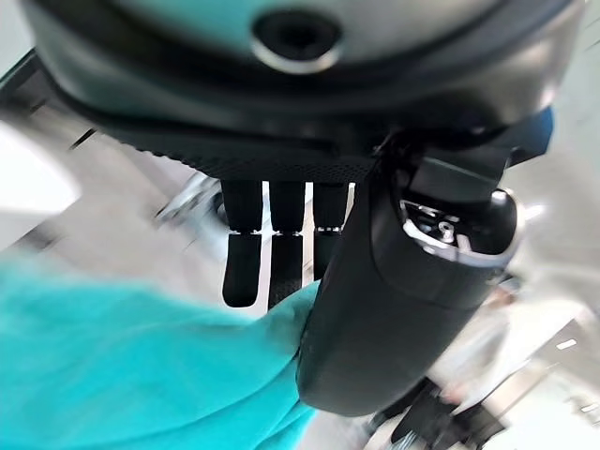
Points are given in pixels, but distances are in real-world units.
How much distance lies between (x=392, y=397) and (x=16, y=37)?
0.904 feet

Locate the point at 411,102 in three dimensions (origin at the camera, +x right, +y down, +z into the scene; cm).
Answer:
(1.7, -2.4, 5.1)

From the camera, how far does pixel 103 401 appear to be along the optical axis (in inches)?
5.07

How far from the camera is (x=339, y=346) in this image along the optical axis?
2.99 inches

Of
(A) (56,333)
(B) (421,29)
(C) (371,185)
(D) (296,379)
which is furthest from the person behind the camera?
(A) (56,333)

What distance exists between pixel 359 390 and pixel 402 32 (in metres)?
0.086

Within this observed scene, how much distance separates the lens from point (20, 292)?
0.481 ft

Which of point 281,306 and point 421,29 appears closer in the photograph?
point 421,29

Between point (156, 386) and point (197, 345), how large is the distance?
27 millimetres

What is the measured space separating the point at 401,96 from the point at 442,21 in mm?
11

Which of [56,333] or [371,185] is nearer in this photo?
[371,185]

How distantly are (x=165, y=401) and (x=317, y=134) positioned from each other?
0.125 meters

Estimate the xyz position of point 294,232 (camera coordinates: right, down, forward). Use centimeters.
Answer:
(-1.1, -0.3, 16.4)

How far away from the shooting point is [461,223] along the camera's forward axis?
0.203 feet

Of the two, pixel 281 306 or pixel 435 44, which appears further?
pixel 281 306

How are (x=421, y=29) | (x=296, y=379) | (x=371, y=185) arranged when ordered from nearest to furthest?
1. (x=421, y=29)
2. (x=371, y=185)
3. (x=296, y=379)

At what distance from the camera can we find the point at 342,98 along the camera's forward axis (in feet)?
0.170

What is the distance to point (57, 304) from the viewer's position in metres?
0.145

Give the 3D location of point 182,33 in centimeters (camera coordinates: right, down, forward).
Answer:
(-2.0, -3.2, 4.4)

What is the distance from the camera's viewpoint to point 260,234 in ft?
0.513

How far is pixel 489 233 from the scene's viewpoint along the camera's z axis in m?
0.061

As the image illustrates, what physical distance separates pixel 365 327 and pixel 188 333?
3.55 inches

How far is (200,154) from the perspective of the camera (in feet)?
0.222
